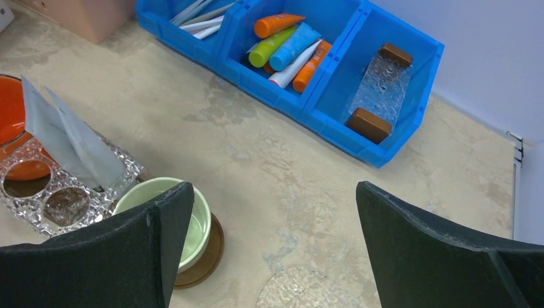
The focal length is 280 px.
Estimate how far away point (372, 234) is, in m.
0.125
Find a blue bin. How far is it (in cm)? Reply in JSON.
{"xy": [378, 29], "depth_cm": 49.3}
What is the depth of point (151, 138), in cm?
40.4
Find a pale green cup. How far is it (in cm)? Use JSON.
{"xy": [148, 189], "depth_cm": 26.9}
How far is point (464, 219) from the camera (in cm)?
46.9
